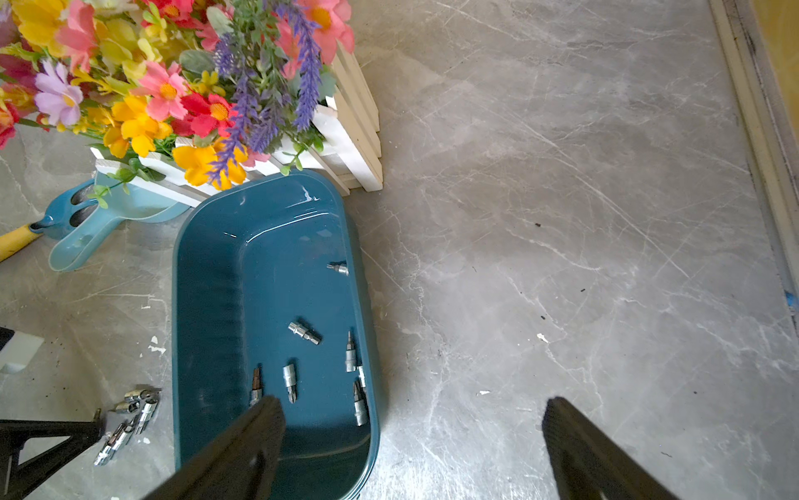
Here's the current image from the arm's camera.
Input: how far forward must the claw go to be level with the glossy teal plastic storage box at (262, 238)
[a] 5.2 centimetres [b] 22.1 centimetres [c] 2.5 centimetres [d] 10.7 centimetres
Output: b
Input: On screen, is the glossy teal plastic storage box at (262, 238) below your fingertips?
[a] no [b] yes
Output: a
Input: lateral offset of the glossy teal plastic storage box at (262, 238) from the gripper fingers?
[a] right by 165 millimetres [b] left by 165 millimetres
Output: b
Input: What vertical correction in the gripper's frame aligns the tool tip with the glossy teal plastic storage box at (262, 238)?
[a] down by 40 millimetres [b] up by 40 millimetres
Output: a
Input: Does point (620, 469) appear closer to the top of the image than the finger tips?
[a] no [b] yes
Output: a
